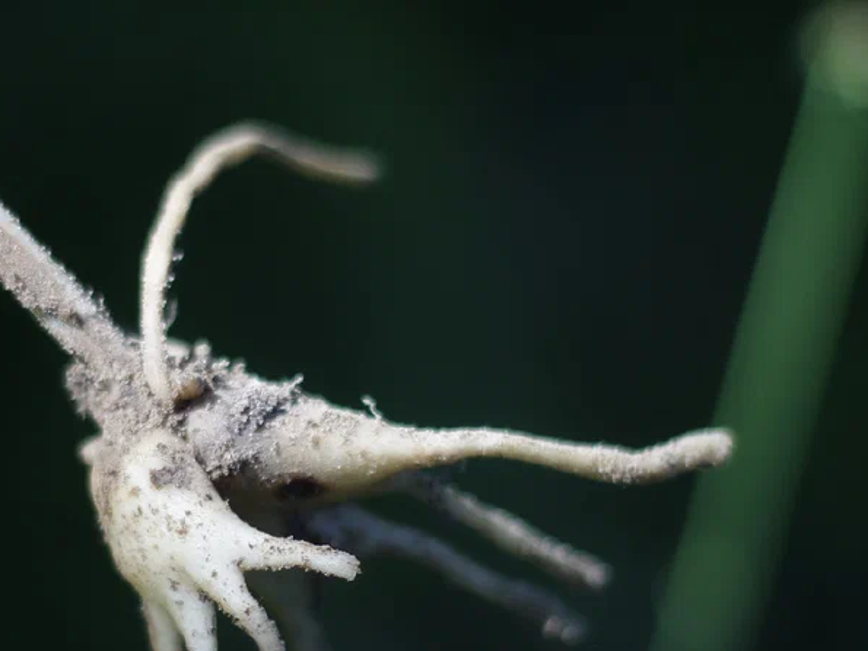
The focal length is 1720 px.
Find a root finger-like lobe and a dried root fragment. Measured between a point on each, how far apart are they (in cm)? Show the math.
Root finger-like lobe: pixel (417, 448), depth: about 17.8 cm
Dried root fragment: pixel (194, 406), depth: about 18.3 cm
Gap across the image: about 2.4 cm
Depth gap = 18.3 - 17.8 = 0.5 cm
Distance = sqrt(gap across the image^2 + depth gap^2) = sqrt(2.4^2 + 0.5^2) = 2.5 cm
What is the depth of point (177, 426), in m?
0.18
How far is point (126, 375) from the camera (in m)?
0.18
